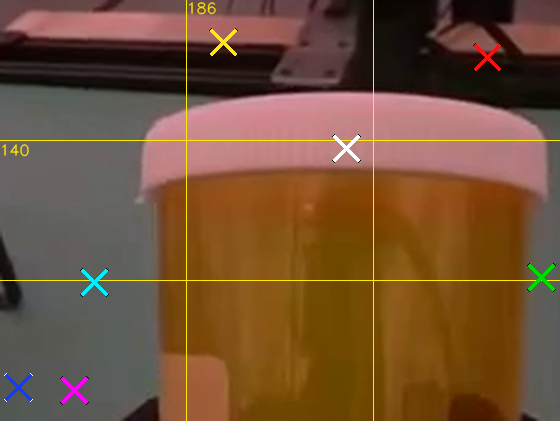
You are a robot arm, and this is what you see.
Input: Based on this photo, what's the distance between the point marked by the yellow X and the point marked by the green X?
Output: 0.352 m
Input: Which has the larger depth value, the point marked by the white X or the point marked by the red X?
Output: The point marked by the red X
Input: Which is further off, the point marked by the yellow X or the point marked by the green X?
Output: The point marked by the yellow X
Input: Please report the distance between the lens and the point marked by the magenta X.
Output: 0.359 m
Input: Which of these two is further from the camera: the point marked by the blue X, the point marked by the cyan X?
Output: The point marked by the cyan X
